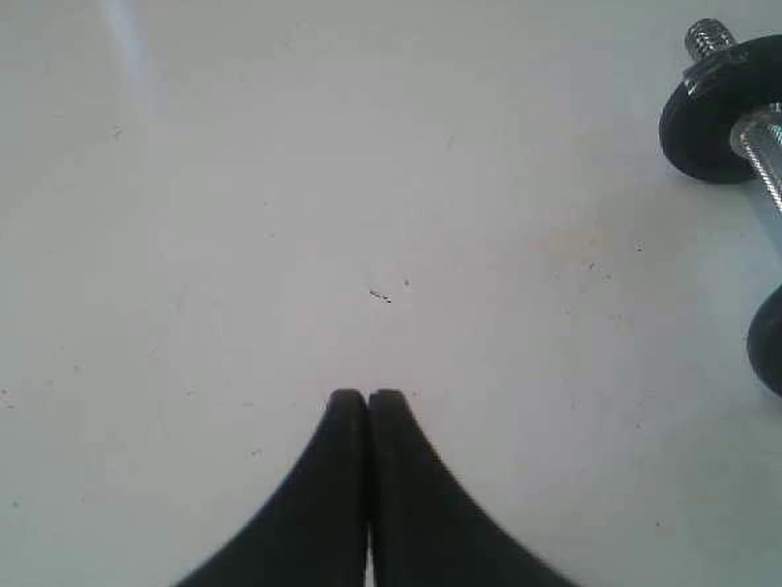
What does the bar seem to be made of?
Shiny metal
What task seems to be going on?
The task isn't clear, as the gripper is just over an empty part of the surface.
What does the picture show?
A scuffed, pale flat surface with a dark gripper at the bottom and, at the right edge, part of a threaded metal bar with round black pieces that looks like a dumbbell.
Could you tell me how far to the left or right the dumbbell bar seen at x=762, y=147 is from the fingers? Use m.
Right: 0.199 m
